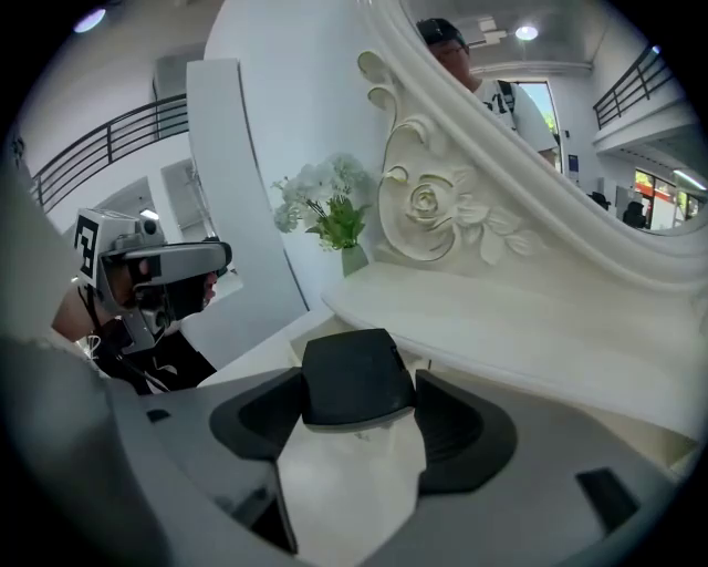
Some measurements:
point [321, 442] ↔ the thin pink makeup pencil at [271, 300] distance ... Thin pink makeup pencil not found.
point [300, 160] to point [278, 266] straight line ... 50.9 centimetres.
